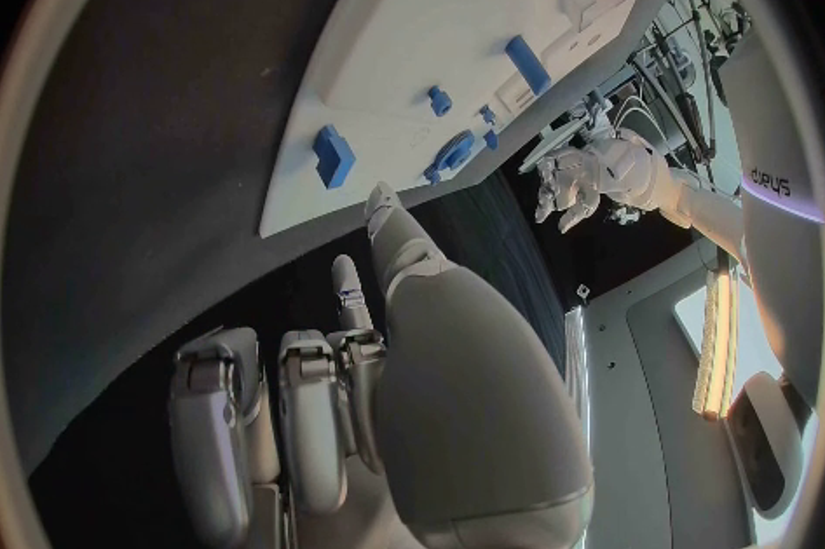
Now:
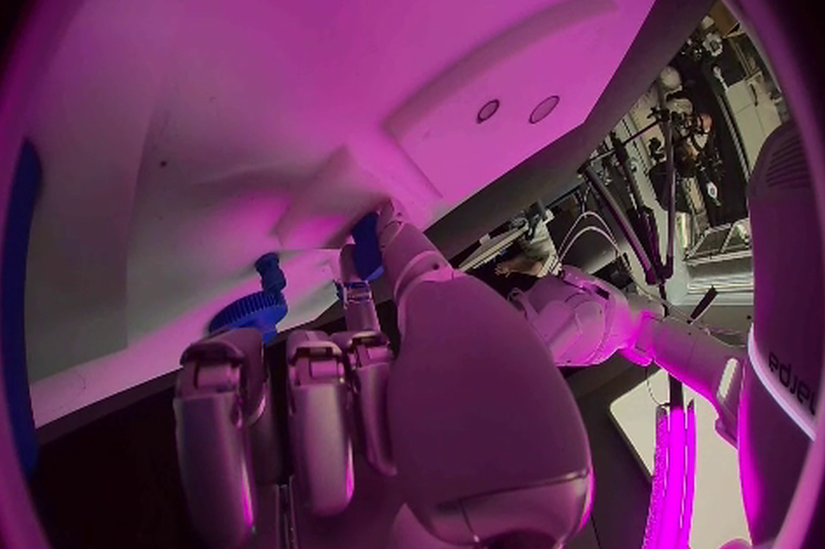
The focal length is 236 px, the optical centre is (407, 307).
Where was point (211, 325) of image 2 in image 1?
[436, 156]
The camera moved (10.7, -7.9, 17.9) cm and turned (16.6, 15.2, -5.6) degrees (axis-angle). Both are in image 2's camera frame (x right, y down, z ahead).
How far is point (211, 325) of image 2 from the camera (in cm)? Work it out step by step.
In image 1: (436, 156)
Lens distortion: too large to triangulate
Depth by eye ≈ 13.3 cm
